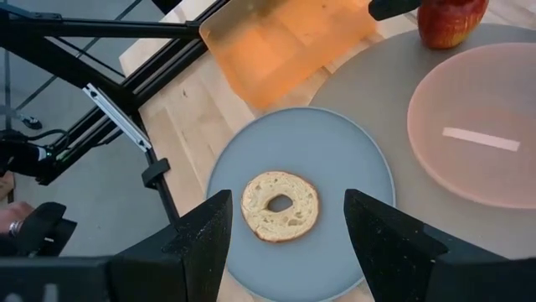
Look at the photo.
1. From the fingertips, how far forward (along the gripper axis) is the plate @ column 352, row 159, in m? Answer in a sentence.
Counting only the direction the gripper points, the plate is ahead of the jaw tips by 0.241 m.
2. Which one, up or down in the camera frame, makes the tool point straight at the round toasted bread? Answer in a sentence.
Pointing the TCP at the round toasted bread means moving it in the image down.
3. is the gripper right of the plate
no
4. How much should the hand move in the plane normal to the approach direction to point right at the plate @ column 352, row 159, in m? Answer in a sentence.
Aligning the claw with the plate @ column 352, row 159 in the tool frame takes 0.102 m right and 0.080 m down.
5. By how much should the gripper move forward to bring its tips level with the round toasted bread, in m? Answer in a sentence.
To be level with the round toasted bread, the gripper must still advance 0.230 m.
